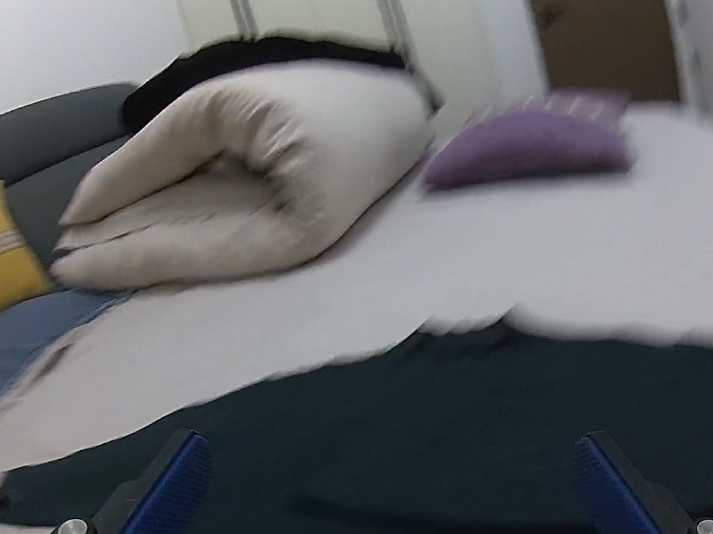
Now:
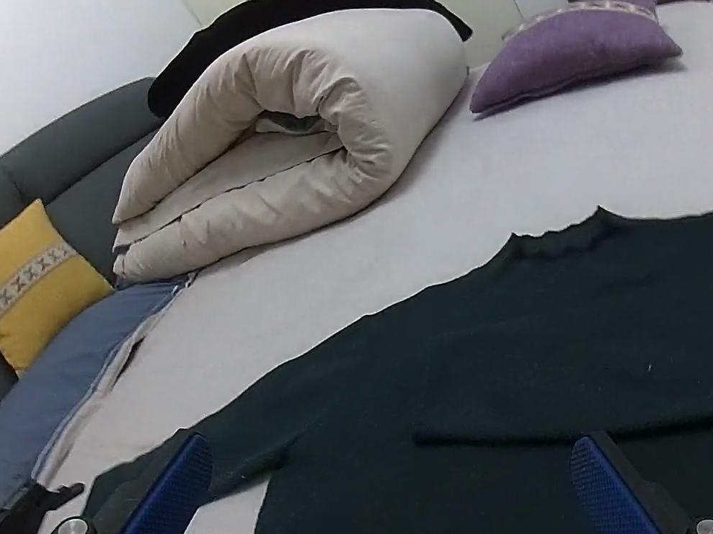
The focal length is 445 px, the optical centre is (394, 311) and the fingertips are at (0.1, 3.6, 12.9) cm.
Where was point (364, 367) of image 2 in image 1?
[259, 428]
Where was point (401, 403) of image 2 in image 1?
[295, 470]
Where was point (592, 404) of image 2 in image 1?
[476, 497]
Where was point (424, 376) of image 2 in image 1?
[309, 450]
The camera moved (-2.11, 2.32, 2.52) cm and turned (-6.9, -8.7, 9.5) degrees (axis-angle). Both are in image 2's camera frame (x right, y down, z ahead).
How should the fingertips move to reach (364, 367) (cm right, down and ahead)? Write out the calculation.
In image 1: (259, 428)
Lens distortion: too large to triangulate
Estimated depth ~ 39.6 cm
Right of the camera = (x - centre x) * depth / focal length = (364 - 394) * 39.6 / 445 = -2.7 cm
Down from the camera = (y - centre y) * depth / focal length = (367 - 311) * 39.6 / 445 = 5.0 cm
From the fingertips = (right, down, depth) - fingertips = (-2.7, 5.0, 39.6) - (0.1, 3.6, 12.9) = (-2.8, 1.4, 26.7) cm
Between the fingers? no
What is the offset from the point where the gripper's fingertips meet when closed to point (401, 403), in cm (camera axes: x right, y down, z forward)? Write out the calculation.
In image 1: (295, 470)
Lens distortion: too large to triangulate
Estimated depth ~ 33.8 cm
Right of the camera ~ 0.5 cm
Down from the camera ~ 7.2 cm
From the fingertips = (right, down, depth) - fingertips = (0.5, 7.2, 33.8) - (0.1, 3.6, 12.9) = (0.4, 3.6, 20.9) cm
Between the fingers? no
